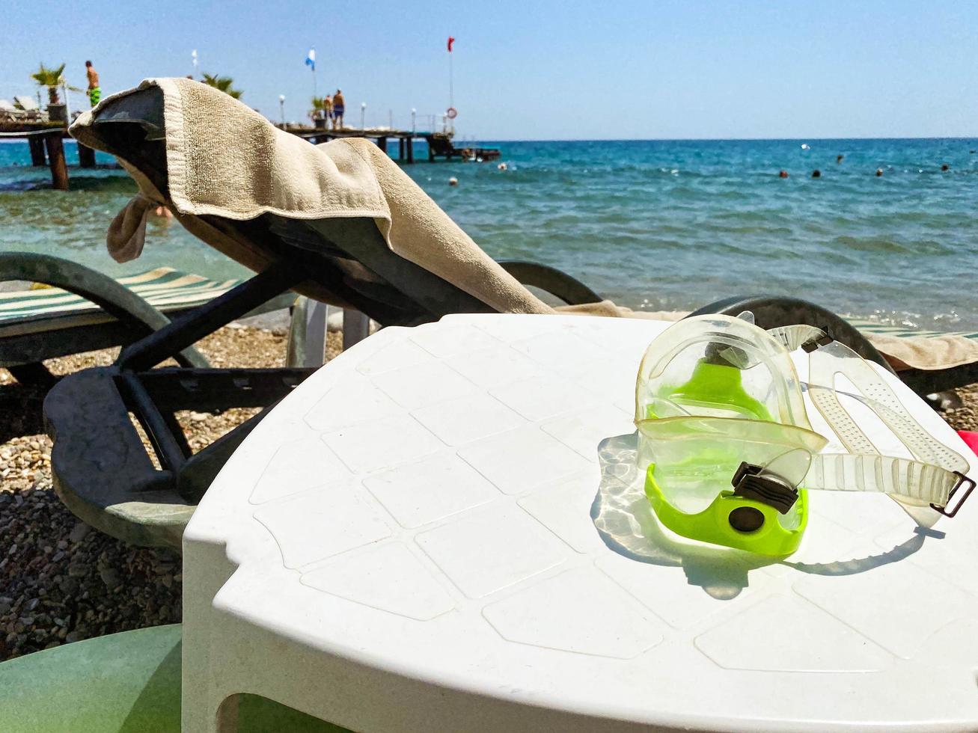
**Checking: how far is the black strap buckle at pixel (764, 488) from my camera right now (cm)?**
approximately 47.5 centimeters

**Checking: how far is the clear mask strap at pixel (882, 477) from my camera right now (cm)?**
approximately 51.1 centimeters

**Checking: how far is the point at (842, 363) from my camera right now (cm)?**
approximately 70.9 centimeters

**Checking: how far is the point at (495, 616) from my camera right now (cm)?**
approximately 45.5 centimeters

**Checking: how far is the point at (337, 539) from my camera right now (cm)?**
approximately 50.7 centimeters

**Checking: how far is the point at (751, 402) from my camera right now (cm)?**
approximately 60.9 centimeters

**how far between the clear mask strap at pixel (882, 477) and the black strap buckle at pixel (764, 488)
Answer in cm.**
approximately 8.5 centimeters

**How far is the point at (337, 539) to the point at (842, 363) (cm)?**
approximately 42.0 centimeters

